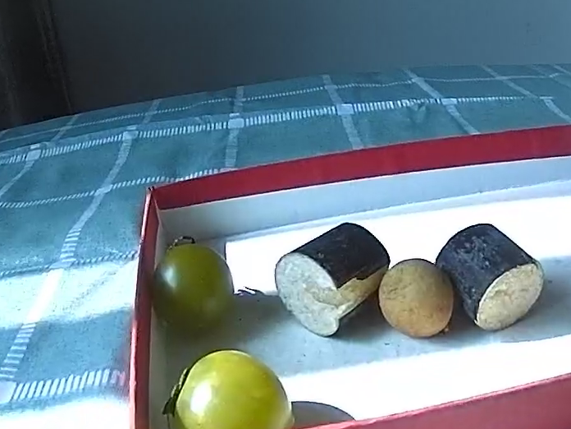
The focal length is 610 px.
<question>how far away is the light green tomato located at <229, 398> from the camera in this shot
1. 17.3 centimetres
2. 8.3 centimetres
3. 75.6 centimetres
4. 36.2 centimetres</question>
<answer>1</answer>
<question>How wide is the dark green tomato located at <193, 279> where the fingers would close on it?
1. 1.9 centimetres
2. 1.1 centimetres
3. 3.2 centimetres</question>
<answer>3</answer>
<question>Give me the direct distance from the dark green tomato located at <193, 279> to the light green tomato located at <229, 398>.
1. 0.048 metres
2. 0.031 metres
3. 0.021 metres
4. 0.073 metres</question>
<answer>4</answer>
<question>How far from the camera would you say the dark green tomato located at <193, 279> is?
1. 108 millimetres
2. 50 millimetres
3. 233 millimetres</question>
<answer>3</answer>
